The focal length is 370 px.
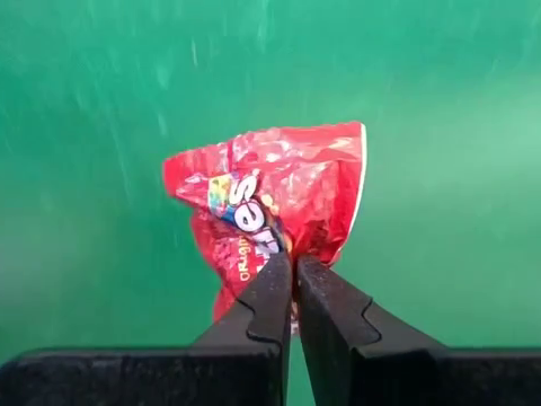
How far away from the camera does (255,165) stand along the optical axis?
0.114 metres

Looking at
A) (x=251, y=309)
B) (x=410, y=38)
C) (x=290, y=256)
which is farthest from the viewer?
(x=410, y=38)

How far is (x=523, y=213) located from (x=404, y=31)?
0.151 metres

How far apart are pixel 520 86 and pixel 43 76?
29.0 cm

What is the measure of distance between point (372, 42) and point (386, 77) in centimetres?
2.2

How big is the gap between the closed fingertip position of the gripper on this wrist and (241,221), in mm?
22

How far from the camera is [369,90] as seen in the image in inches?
8.66

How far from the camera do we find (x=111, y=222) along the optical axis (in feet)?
0.608

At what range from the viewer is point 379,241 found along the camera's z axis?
22.8cm

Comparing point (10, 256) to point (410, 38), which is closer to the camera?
point (10, 256)

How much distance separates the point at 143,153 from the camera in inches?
7.39

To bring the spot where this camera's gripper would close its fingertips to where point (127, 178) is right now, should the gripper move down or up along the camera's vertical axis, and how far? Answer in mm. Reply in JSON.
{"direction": "up", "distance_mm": 33}

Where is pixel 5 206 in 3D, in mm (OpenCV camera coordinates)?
(-129, 2, 172)

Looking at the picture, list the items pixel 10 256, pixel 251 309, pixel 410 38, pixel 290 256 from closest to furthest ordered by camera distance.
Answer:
pixel 251 309, pixel 290 256, pixel 10 256, pixel 410 38

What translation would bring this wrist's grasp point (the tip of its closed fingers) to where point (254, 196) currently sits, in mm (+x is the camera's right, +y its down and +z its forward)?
(-12, -22, 1)

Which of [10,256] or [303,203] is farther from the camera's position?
[10,256]

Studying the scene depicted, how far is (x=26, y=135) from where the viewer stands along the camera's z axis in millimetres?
173

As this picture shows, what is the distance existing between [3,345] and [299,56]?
216 millimetres

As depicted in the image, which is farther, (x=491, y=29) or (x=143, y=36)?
(x=491, y=29)

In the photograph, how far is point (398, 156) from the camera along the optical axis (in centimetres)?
22.8

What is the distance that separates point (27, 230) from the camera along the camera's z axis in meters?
0.176

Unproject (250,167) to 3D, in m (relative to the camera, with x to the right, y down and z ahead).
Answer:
(-0.006, -0.011, 0.114)

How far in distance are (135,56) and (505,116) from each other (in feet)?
0.775

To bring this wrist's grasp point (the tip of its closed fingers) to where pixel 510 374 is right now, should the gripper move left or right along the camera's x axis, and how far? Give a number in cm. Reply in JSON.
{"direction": "right", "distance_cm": 1.7}

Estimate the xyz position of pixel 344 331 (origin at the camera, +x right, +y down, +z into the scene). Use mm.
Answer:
(13, 22, 64)

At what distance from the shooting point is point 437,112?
0.234 meters

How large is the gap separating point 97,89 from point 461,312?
0.261 meters
